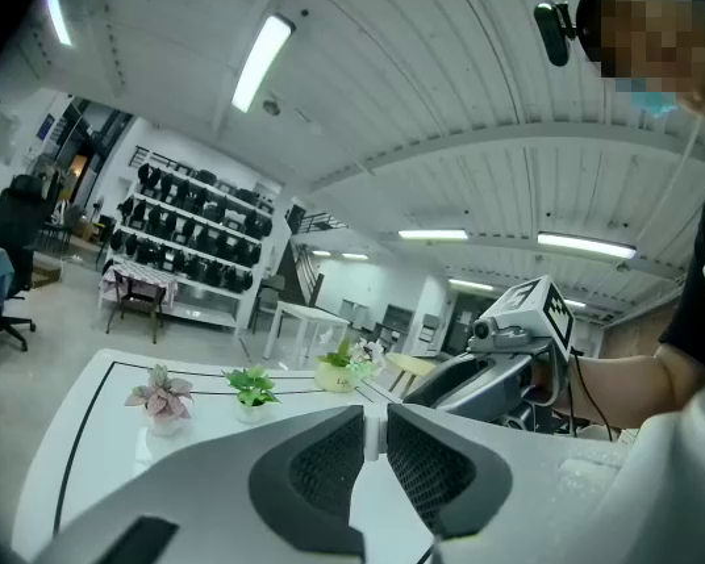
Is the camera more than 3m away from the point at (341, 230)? Yes.
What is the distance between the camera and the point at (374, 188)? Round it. 3.2m.
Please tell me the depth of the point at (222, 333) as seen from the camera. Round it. 2.7m.
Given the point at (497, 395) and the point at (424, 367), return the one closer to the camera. The point at (497, 395).
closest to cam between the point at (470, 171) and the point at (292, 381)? The point at (292, 381).
